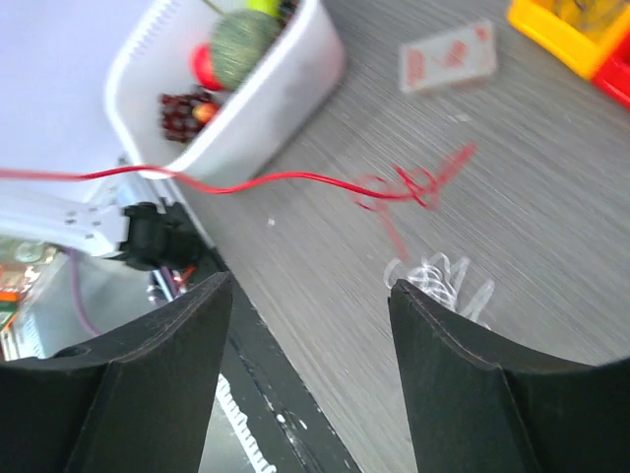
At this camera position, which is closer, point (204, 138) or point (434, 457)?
point (434, 457)

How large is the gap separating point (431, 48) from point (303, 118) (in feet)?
0.642

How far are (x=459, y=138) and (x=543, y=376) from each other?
46.1 cm

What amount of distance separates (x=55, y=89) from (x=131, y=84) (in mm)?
143

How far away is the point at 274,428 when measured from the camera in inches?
19.72

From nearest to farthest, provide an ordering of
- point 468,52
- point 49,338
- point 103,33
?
point 468,52 < point 103,33 < point 49,338

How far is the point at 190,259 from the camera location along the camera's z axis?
0.611 meters

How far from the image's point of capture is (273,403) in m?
0.511

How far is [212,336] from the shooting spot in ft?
0.398

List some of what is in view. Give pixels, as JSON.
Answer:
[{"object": "thin red wire", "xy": [413, 184]}]

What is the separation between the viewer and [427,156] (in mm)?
480

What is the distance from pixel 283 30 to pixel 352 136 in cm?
18.0

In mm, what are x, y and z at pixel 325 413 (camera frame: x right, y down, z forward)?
(11, 219, 474)

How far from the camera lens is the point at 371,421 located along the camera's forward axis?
1.461 feet

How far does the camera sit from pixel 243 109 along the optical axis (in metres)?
0.466

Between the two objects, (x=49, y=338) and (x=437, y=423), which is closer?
(x=437, y=423)

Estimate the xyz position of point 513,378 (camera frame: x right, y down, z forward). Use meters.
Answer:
(0.029, 0.021, 0.056)

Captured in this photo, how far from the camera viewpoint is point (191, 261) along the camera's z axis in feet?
2.018
